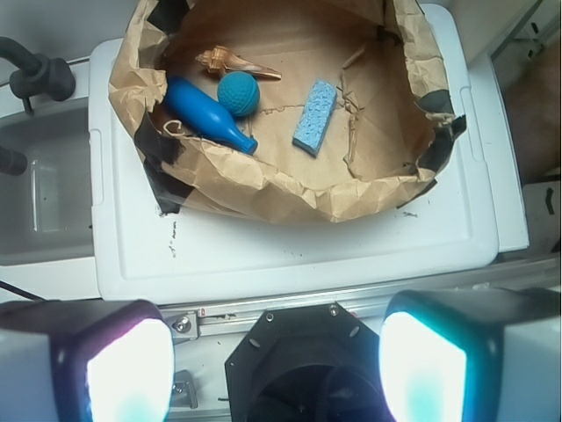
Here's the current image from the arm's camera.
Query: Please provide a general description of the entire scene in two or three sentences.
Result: An open brown paper container with black patches along its rim rests on a white plastic surface beside a grey sink. Inside it are a blue bottle, a textured blue ball, a light blue sponge-like block and a spiral seashell. Parts of a gripper, with two brightly glowing areas, are visible along the bottom of the photo.
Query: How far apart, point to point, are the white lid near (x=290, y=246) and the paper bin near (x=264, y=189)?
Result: 114 millimetres
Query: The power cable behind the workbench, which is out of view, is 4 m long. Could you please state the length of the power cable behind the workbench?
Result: The power cable behind the workbench is 4 m long.
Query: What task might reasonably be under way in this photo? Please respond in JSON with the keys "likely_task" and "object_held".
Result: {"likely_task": "picking items from or placing items into an open container", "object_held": false}
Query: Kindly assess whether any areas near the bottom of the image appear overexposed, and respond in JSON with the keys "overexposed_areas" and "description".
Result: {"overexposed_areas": true, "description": "Two bright glowing areas, one at the lower left and one at the lower right, appear washed out to white with tinted edges."}
